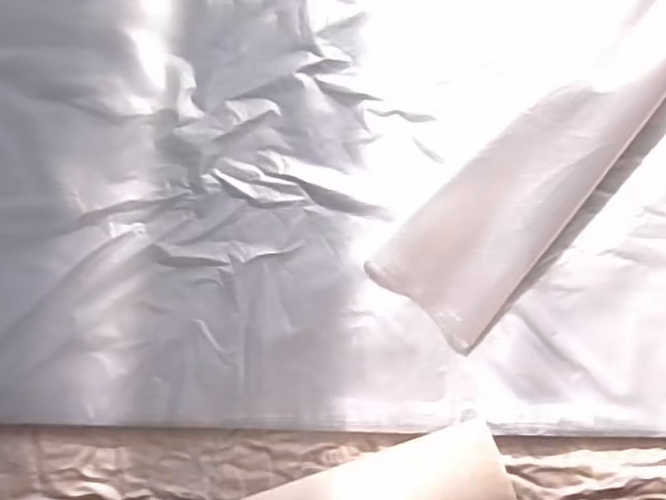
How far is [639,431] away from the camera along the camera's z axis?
28.7 centimetres

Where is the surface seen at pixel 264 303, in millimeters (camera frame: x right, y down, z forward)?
(-29, 24, 293)

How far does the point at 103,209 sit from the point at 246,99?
3.12 inches

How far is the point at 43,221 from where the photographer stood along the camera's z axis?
300 millimetres

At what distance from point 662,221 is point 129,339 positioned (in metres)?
0.24

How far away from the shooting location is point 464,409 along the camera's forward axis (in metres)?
0.28

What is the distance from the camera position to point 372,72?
12.30 inches

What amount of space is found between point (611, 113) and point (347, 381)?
6.38 inches

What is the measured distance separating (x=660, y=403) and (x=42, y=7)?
0.33 m

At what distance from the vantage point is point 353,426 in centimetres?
28.5

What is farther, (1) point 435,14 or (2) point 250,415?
(1) point 435,14

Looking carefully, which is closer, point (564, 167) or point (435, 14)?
point (564, 167)

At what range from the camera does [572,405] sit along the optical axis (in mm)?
287

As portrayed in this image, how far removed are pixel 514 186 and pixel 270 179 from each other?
0.351ft

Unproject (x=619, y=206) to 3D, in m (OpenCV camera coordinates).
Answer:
(0.131, -0.019, 0.303)

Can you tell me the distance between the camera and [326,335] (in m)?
0.29

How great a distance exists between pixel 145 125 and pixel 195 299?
81 millimetres

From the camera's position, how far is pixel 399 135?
308 mm

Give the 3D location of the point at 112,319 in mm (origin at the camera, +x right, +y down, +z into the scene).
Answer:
(-93, 30, 291)

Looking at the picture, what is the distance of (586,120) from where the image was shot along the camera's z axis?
28.8cm
